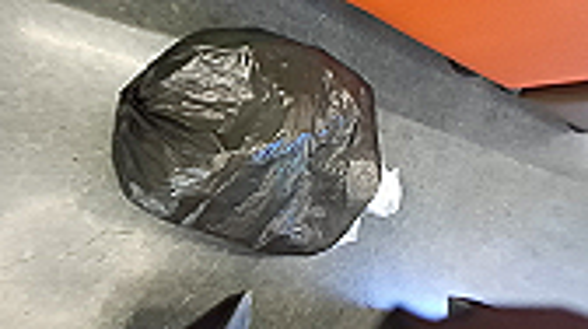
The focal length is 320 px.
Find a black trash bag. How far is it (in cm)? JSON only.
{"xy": [246, 155], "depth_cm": 33.9}
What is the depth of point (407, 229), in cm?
76.5
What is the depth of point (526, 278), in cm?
102.4
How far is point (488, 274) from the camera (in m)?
0.93
